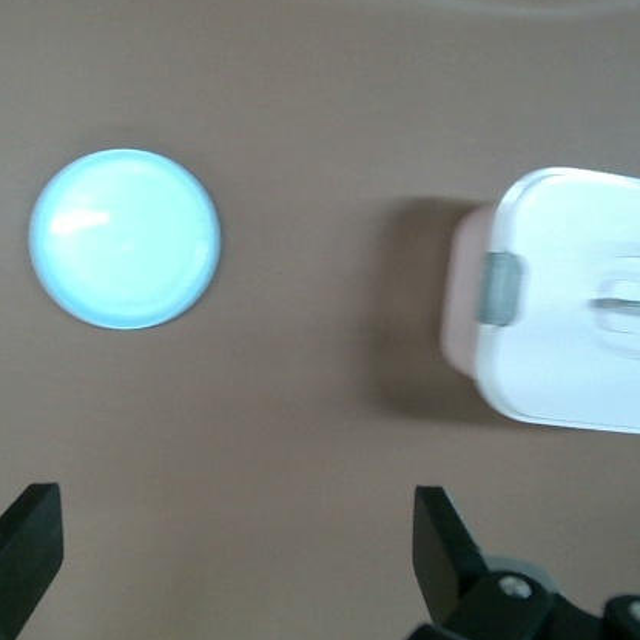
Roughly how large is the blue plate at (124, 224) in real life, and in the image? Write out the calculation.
Actual span: about 19.4 cm
Edge pixels: (30, 239), (219, 239)
Apparent span = 219 - 30 = 189 px
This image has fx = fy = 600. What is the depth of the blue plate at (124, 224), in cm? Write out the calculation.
Distance = focal length * actual span / apparent span = 600 * 19.4 / 189 = 61.6 cm
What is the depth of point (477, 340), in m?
0.55
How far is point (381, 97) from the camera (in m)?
0.67
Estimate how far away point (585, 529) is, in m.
0.74
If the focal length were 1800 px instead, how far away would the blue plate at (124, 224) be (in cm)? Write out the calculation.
Distance = focal length * actual span / apparent span = 1800 * 19.4 / 189 = 184.8 cm
